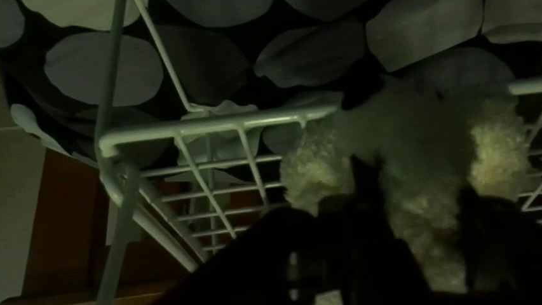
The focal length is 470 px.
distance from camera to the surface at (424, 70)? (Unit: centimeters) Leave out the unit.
38.6
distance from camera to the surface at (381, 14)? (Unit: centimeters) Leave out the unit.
33.6
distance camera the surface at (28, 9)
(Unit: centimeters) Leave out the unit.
34.7
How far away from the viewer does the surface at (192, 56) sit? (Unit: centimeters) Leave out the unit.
39.5
